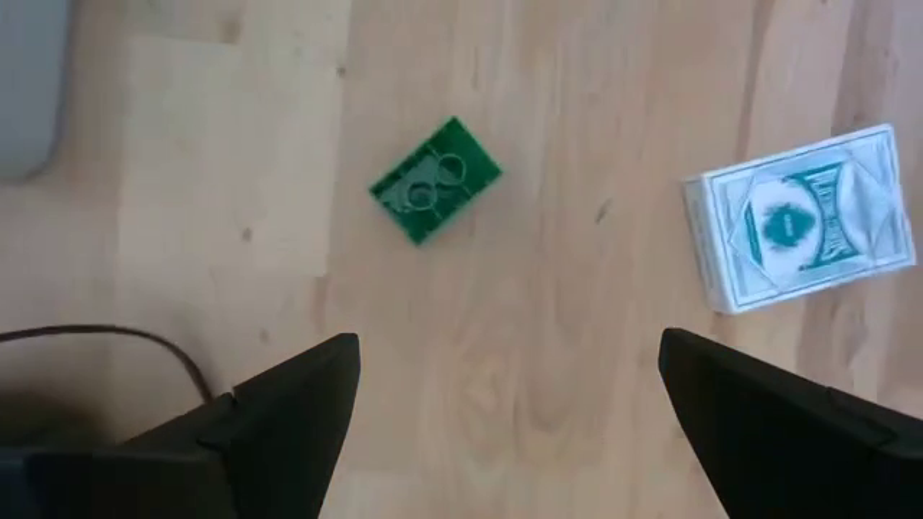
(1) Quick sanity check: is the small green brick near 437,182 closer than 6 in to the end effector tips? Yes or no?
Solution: Yes
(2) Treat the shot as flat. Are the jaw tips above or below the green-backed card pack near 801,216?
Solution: Below
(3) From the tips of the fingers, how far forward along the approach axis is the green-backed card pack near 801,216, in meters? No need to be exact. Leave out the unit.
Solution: 0.11
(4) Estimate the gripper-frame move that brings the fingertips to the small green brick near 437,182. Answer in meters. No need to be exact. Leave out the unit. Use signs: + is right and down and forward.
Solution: -0.02, -0.02, +0.10
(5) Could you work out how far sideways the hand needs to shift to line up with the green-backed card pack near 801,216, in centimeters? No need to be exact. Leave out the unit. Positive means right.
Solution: +14
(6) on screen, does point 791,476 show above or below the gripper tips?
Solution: Below
